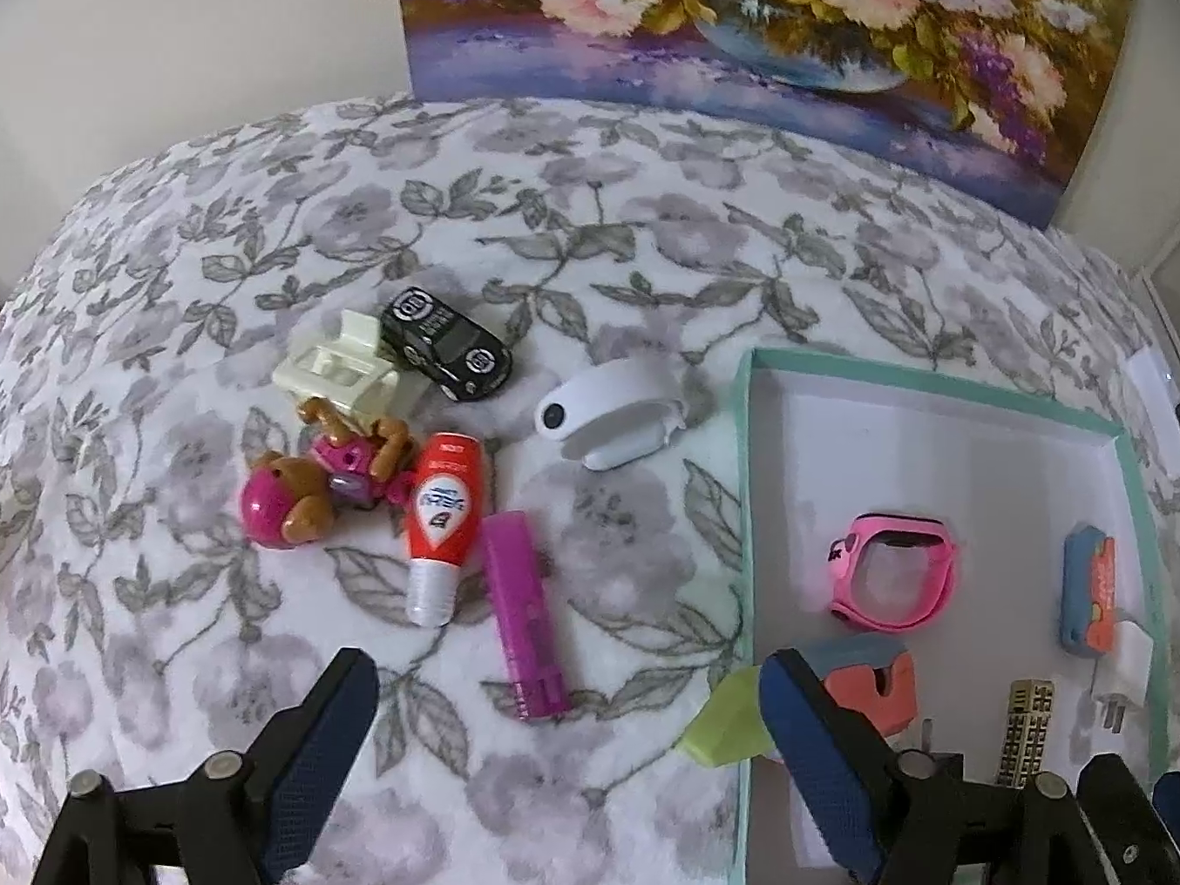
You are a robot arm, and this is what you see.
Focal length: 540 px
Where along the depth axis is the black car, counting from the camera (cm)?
The black car is at a depth of 22.6 cm.
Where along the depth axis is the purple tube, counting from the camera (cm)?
The purple tube is at a depth of 19.8 cm.
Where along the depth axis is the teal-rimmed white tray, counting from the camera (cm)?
The teal-rimmed white tray is at a depth of 19.2 cm.
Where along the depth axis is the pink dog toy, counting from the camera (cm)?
The pink dog toy is at a depth of 20.3 cm.
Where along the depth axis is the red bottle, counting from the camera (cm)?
The red bottle is at a depth of 20.0 cm.
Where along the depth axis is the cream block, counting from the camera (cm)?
The cream block is at a depth of 22.0 cm.
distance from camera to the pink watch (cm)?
Looking through the camera, the pink watch is about 20.4 cm away.
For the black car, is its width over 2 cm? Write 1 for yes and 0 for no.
1
